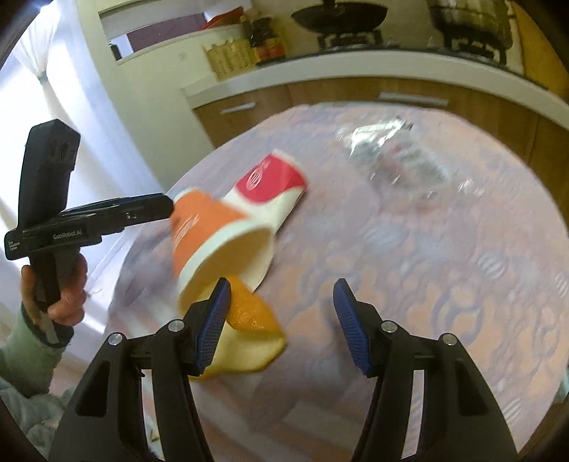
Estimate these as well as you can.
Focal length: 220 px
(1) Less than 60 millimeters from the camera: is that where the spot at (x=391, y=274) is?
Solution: no
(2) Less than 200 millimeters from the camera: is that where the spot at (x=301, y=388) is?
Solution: yes
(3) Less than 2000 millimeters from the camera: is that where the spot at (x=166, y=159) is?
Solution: yes
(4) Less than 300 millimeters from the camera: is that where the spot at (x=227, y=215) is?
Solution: yes
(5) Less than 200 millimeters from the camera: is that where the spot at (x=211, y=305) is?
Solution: yes
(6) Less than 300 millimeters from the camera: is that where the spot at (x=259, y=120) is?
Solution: no
